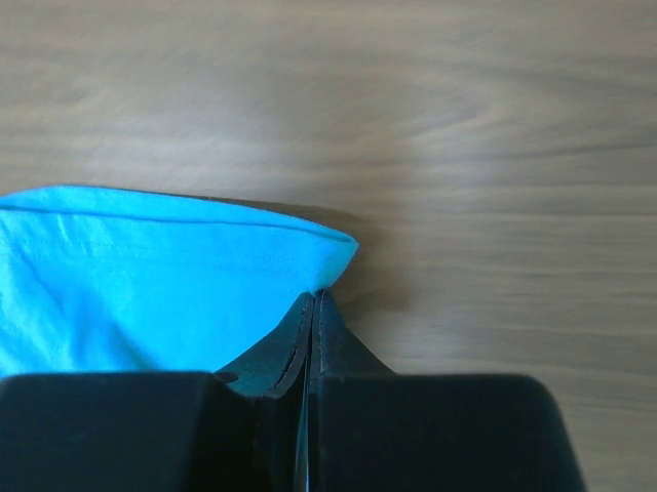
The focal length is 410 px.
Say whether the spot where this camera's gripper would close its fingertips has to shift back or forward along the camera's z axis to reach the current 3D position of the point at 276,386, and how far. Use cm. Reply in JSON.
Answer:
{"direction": "back", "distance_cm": 8.2}

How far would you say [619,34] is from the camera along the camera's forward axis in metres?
0.133

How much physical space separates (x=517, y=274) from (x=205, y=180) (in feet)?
0.422

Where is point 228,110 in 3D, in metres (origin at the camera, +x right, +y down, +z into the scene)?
(-0.039, -0.053, 0.155)

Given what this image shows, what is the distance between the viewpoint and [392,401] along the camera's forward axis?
0.032 m

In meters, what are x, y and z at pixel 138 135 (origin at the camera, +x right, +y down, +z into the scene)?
(-0.077, -0.045, 0.162)

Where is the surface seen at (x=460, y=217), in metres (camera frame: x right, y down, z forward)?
(0.049, -0.012, 0.154)

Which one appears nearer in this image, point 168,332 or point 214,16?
point 214,16

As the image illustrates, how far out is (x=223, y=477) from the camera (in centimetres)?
3.8

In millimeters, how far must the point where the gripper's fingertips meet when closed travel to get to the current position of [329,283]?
11

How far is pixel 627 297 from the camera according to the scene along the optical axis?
154 mm

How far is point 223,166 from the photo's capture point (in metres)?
0.161

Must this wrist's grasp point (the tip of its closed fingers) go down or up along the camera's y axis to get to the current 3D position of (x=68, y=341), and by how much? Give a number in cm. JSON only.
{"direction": "down", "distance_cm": 2.1}

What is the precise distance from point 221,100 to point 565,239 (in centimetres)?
14.1

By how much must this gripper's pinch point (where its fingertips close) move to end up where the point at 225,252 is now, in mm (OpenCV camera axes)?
(-36, -18, 11)

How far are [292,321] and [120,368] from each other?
4.14 inches

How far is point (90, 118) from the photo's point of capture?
162 millimetres

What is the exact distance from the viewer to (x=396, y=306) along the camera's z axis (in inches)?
6.55

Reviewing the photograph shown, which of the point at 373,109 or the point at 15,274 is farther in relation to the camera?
the point at 15,274

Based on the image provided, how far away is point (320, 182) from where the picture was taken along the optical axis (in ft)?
0.517

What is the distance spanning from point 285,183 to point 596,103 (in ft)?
0.376

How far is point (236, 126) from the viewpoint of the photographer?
6.14 inches

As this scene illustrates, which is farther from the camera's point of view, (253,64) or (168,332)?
(168,332)

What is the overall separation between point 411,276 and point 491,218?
3.7 cm

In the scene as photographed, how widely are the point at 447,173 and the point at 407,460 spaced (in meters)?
0.135
